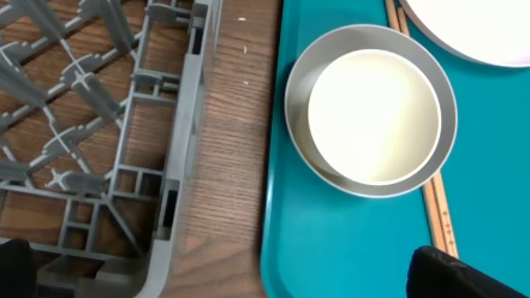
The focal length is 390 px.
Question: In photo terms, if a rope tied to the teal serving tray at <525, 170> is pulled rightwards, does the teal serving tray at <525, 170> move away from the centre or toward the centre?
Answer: Away from the centre.

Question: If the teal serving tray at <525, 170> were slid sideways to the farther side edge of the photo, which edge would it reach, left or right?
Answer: Left.

